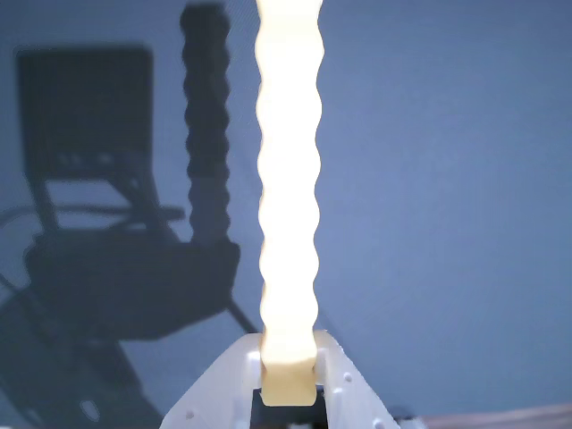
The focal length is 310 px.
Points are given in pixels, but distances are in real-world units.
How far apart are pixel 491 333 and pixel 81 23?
232 millimetres

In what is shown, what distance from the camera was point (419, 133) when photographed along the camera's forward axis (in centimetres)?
13.3

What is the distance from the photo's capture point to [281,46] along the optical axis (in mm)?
75

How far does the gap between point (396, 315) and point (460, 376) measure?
0.163 ft

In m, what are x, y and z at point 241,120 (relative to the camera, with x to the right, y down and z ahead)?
(-0.008, -0.049, 0.132)

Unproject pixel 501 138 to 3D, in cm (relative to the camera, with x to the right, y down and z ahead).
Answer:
(10.4, -4.2, 13.5)

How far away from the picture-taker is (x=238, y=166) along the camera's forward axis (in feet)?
0.45

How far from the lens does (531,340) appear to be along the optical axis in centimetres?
15.6

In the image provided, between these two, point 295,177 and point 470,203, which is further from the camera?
point 470,203

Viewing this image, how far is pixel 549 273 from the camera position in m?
0.15

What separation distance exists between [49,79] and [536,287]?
241 mm

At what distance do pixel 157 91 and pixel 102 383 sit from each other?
0.489ft

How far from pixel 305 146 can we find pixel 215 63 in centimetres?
7.3

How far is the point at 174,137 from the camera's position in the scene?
0.13 meters

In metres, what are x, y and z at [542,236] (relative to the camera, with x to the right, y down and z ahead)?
(0.132, 0.001, 0.144)

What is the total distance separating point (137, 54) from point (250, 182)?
0.07m

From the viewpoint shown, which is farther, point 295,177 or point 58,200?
point 58,200

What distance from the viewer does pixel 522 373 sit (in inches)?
6.28

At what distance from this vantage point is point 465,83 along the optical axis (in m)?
0.13

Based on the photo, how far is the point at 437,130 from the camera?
13.3 centimetres
